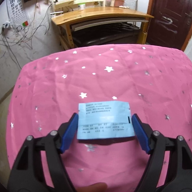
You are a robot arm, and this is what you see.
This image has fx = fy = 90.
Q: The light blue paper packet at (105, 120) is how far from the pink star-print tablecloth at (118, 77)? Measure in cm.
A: Around 8.3 centimetres.
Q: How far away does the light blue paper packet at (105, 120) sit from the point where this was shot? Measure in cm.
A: Close to 11.2 centimetres.
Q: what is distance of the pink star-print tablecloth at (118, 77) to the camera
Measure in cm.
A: It's 15.5 centimetres away.
